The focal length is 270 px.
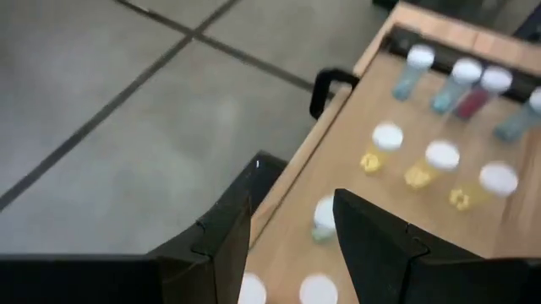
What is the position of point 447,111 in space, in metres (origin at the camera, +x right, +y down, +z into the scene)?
(0.213, -0.052, 0.329)

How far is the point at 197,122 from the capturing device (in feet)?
4.822

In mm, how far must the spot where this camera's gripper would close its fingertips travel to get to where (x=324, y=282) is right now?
120

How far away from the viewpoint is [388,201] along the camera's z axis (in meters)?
0.277

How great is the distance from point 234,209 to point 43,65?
2.237m

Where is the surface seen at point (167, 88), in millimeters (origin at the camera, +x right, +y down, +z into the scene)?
(-608, -385, 1587)

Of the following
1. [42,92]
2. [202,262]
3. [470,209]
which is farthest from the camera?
[42,92]

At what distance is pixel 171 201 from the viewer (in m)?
1.265

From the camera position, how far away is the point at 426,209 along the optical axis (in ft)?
0.895

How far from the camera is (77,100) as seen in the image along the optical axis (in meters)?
1.562

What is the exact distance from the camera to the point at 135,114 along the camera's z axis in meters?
1.504

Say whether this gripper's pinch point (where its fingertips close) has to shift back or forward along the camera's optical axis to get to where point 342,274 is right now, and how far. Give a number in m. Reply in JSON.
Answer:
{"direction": "forward", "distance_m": 0.137}

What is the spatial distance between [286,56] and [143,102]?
883 millimetres

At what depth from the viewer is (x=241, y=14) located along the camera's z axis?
188.0cm

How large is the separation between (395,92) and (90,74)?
1868mm

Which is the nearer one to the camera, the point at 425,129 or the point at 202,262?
the point at 202,262

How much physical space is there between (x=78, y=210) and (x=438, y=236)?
1457mm

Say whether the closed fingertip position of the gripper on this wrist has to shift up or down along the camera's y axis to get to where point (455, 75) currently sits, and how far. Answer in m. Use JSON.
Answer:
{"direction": "up", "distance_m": 0.105}

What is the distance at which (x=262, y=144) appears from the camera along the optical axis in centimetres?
140.0

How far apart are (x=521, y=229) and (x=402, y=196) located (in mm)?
112

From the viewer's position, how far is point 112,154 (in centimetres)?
138.5

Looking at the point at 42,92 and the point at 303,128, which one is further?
the point at 42,92

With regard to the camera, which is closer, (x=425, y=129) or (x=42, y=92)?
(x=425, y=129)

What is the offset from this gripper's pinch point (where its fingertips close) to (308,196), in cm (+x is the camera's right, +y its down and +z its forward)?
(2.8, 2.5, 17.6)

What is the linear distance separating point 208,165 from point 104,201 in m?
0.504

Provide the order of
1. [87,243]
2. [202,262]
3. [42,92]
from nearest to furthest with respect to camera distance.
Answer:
1. [202,262]
2. [87,243]
3. [42,92]

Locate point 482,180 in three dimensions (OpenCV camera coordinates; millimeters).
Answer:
(179, 22, 231)
